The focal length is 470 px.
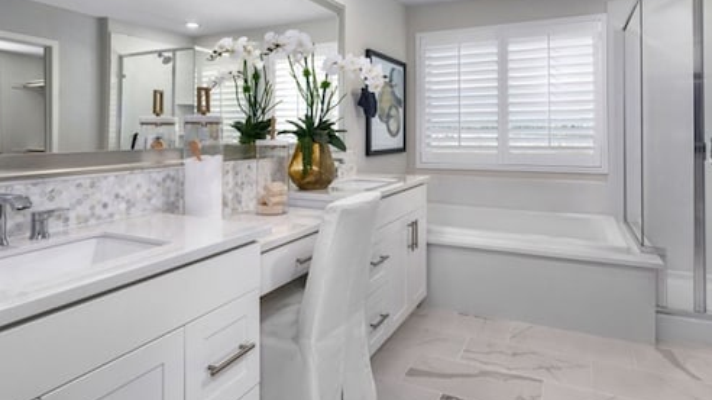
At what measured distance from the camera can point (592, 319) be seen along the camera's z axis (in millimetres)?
2693

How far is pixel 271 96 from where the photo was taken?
88.9 inches

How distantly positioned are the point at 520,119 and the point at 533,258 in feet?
4.76

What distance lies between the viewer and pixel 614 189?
142 inches

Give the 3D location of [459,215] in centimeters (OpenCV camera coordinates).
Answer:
(87, 12, 397)

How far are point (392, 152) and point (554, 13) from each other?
1.67 metres

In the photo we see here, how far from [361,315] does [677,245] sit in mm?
2640

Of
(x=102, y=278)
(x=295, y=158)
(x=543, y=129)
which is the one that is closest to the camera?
(x=102, y=278)

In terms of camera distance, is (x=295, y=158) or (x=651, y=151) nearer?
(x=295, y=158)

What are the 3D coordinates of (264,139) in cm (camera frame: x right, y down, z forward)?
(-43, -28, 219)

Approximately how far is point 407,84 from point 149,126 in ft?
9.43

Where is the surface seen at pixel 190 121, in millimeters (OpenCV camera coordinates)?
(-653, -313, 1853)

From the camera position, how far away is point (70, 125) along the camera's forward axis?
139cm

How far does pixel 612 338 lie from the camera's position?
104 inches

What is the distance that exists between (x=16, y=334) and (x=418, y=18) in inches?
156

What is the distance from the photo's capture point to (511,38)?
149 inches

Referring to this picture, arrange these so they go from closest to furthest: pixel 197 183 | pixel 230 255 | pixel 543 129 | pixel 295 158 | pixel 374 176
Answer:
1. pixel 230 255
2. pixel 197 183
3. pixel 295 158
4. pixel 374 176
5. pixel 543 129

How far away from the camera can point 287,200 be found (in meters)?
2.12

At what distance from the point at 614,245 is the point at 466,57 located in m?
1.96

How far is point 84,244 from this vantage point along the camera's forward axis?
128 cm

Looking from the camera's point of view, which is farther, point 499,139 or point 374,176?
point 499,139

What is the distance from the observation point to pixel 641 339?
8.51 feet

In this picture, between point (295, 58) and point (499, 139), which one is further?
point (499, 139)
